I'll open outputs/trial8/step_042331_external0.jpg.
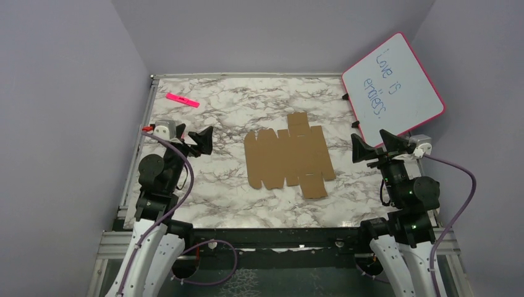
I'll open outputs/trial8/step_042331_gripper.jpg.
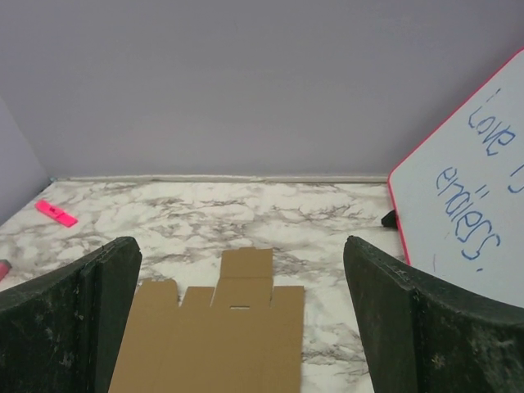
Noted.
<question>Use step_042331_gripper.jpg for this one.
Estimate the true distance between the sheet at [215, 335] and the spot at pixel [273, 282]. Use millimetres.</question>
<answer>121 millimetres</answer>
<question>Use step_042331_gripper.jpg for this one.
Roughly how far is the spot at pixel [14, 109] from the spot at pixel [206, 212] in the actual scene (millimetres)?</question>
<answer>595 millimetres</answer>
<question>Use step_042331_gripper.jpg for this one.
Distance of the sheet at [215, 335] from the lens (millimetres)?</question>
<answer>491 millimetres</answer>
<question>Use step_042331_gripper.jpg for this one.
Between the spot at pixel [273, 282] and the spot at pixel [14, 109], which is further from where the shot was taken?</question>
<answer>the spot at pixel [14, 109]</answer>
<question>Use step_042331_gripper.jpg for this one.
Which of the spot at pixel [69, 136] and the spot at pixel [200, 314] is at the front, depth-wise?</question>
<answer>the spot at pixel [200, 314]</answer>
